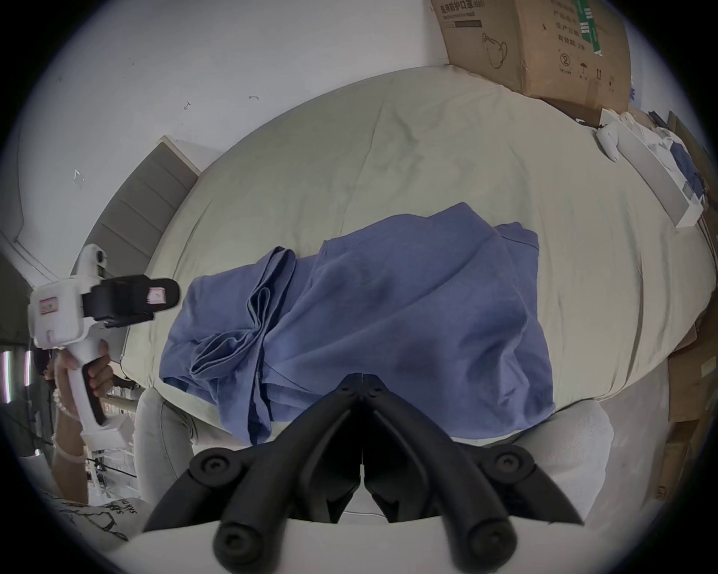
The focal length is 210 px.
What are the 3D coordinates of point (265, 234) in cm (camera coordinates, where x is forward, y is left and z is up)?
(29.2, 13.9, 7.9)

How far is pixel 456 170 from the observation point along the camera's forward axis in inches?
8.60

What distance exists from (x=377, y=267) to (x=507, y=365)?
4.90 inches

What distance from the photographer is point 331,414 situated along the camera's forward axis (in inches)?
2.73

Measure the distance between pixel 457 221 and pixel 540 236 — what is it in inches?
3.64

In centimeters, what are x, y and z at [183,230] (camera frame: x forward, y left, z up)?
(51.8, 56.8, 18.6)

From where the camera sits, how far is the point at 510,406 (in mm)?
106

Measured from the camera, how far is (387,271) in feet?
0.561

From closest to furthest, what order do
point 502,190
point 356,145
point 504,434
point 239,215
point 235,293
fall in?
point 504,434
point 502,190
point 235,293
point 356,145
point 239,215

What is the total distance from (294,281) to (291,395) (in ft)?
0.379

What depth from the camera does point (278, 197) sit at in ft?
1.075

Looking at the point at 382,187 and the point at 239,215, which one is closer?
the point at 382,187

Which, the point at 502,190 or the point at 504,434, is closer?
the point at 504,434

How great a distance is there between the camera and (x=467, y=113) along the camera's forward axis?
273mm

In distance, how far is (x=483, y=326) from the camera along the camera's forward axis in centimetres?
12.5

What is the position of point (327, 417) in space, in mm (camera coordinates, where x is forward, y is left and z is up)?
(68, 11, -47)

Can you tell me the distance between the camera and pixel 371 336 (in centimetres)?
15.7

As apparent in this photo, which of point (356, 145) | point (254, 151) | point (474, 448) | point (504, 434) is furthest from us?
point (254, 151)

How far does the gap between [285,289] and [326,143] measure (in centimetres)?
33.0

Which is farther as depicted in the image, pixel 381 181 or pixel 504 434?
pixel 381 181

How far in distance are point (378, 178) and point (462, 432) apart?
0.286 meters

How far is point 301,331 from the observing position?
187 millimetres

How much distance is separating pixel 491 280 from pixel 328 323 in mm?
133
